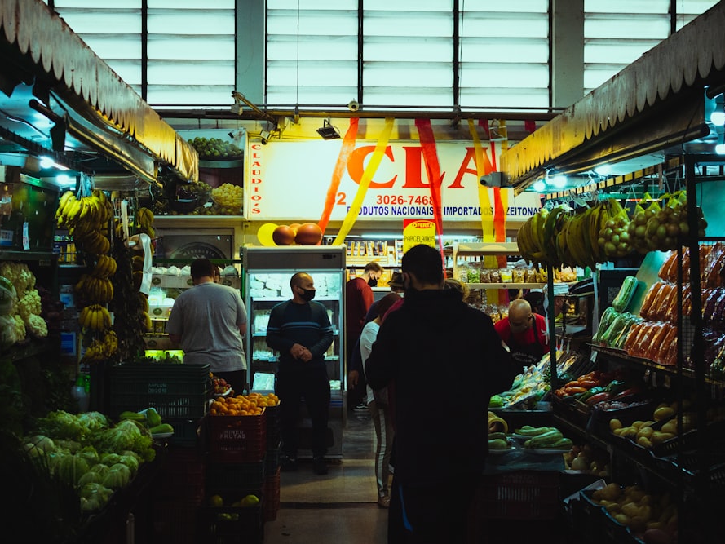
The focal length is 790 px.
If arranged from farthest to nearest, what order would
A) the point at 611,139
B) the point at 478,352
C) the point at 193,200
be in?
the point at 193,200 → the point at 611,139 → the point at 478,352

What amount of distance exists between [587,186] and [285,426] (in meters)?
3.83

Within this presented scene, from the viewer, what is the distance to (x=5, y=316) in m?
4.31

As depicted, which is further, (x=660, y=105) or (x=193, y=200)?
(x=193, y=200)

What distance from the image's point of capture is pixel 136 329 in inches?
256

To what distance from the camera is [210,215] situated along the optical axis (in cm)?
1105

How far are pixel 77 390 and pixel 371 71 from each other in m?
8.02

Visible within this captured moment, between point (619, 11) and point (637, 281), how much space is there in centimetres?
770

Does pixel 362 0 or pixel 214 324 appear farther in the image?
pixel 362 0

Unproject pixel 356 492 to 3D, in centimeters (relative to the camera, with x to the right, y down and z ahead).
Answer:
(-5, 199, 717)

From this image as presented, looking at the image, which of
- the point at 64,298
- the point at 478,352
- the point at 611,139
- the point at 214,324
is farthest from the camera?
the point at 214,324

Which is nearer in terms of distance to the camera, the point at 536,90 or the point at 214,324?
the point at 214,324

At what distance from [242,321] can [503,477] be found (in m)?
3.10

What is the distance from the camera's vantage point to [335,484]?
7.45 m

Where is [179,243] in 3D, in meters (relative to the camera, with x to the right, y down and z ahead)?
(-2.60, -0.41, 11.25)

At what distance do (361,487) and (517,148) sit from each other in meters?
3.36

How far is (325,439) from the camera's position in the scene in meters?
8.20

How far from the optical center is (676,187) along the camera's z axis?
190 inches

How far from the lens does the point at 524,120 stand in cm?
1173

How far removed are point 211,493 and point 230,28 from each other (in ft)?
26.9

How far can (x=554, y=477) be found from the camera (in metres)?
4.96

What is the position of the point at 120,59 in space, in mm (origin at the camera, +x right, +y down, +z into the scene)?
(-3663, -3219, 11951)

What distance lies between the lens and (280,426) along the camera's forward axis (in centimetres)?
815
